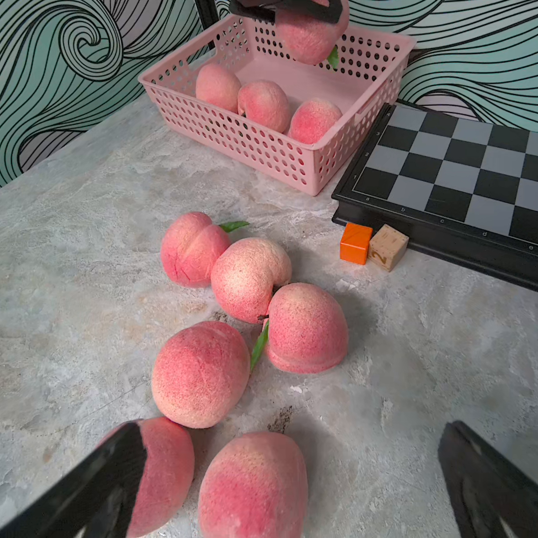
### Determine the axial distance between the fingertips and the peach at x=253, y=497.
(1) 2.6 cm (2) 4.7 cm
(2) 4.7 cm

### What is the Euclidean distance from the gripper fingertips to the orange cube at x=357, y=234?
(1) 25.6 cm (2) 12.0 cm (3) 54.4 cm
(1) 25.6 cm

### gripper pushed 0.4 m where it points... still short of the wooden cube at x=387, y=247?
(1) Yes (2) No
(2) No

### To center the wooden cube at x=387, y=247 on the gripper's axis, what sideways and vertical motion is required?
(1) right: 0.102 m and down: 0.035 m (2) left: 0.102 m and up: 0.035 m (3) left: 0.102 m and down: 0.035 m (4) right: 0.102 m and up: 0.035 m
(1) right: 0.102 m and down: 0.035 m

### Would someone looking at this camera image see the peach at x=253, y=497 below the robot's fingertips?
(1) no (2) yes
(2) yes

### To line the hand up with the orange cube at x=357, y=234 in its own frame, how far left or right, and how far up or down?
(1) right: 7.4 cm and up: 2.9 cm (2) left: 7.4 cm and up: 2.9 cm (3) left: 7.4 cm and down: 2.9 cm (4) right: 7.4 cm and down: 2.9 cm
(4) right: 7.4 cm and down: 2.9 cm

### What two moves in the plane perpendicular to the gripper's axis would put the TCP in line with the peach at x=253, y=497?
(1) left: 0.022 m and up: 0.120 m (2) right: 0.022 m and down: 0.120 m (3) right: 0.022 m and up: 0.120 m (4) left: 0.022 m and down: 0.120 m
(4) left: 0.022 m and down: 0.120 m

